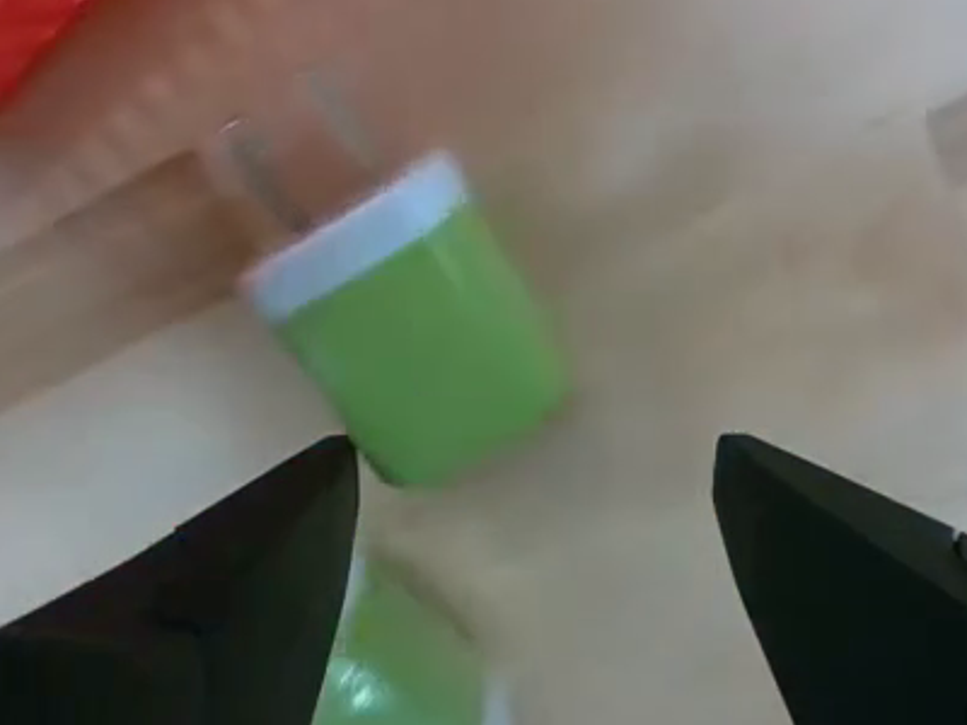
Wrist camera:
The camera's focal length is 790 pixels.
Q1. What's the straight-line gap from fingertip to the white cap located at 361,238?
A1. 41 millimetres.

